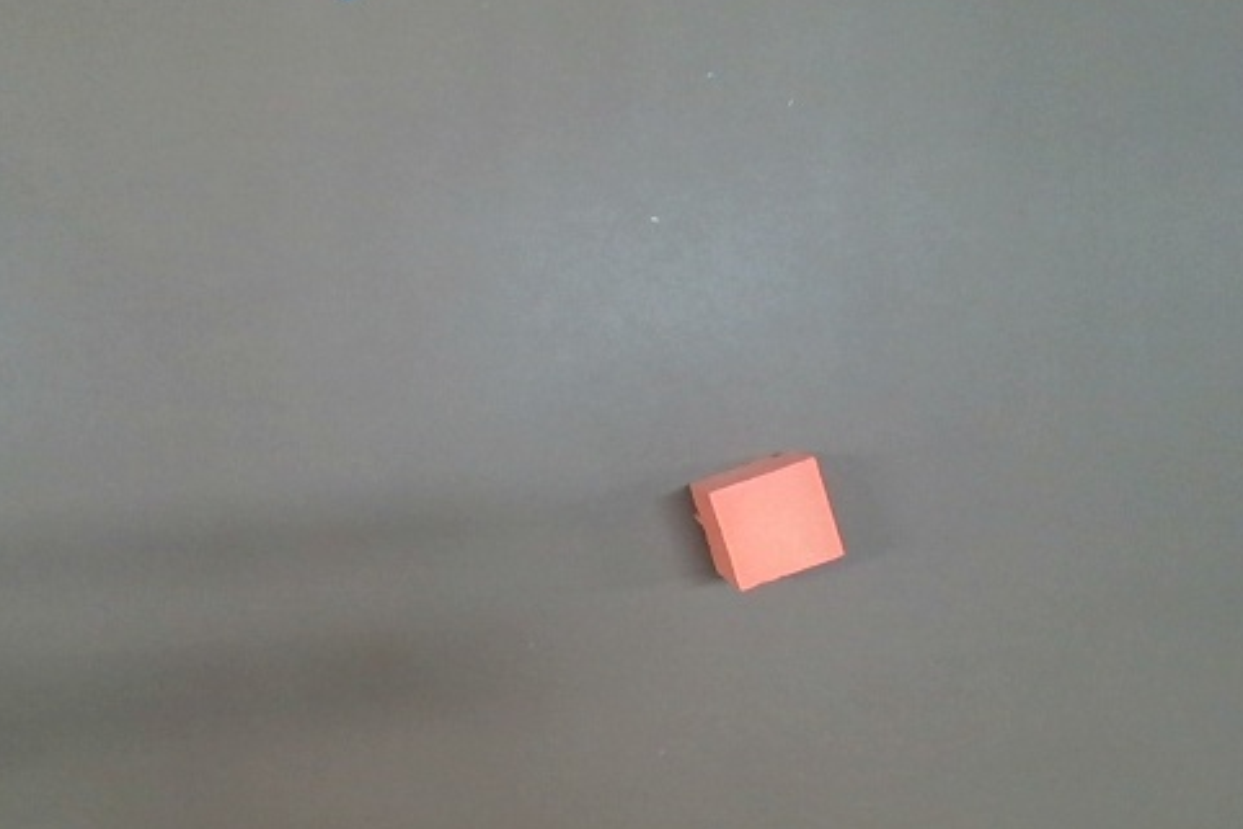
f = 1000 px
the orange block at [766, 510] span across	7 cm
